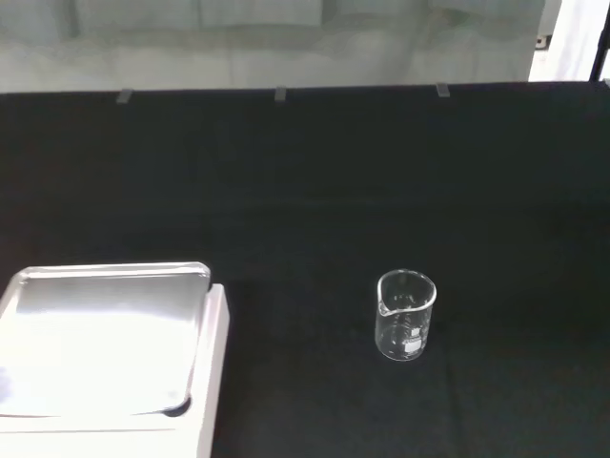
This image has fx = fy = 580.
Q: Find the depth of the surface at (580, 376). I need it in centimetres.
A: Around 54.8 centimetres
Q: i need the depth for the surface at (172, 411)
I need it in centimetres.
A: Around 44.9 centimetres
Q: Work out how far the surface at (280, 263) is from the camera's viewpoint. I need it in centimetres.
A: Around 66.6 centimetres
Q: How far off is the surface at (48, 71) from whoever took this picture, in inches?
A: Around 42.6 inches
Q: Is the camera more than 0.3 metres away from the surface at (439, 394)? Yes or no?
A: Yes
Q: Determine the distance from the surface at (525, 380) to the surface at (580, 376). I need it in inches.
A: Around 2.1 inches
